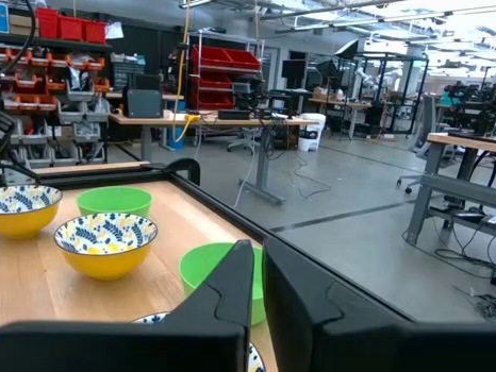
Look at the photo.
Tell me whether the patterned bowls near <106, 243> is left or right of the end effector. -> left
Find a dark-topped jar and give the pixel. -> not in this picture
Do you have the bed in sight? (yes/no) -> no
